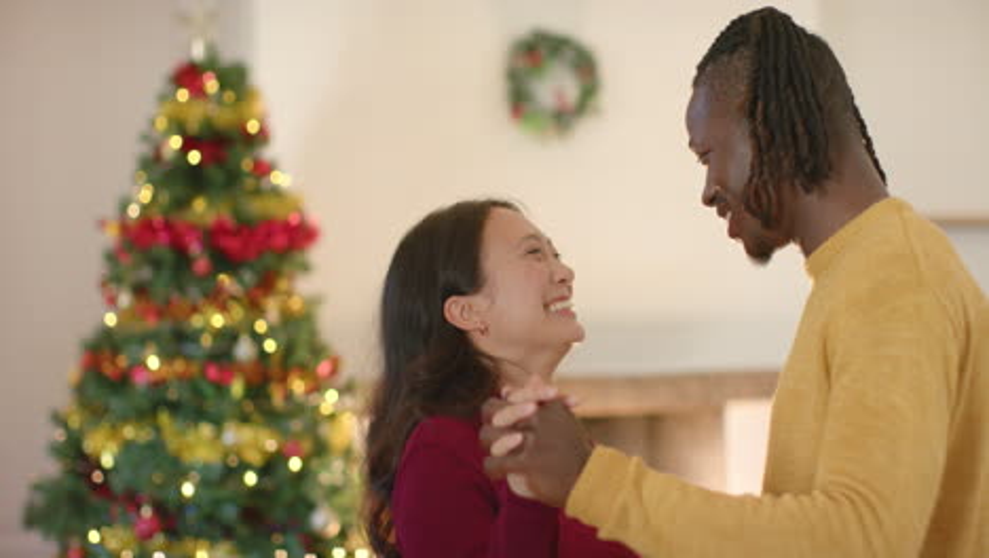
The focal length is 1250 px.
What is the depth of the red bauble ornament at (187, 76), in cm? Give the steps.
Opposite edges: (191, 61), (191, 94)
True size ≈ 9.6 cm
Size in the image = 94 - 61 = 33 px
Distance = focal length · true size / size in the image = 1250 · 9.6 / 33 = 363.6 cm
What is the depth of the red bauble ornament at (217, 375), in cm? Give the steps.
Opposite edges: (203, 370), (234, 376)
True size ≈ 8.9 cm
Size in the image = √((234 - 203)² + (376 - 370)²) = 32 px
Distance = focal length · true size / size in the image = 1250 · 8.9 / 32 = 347.7 cm
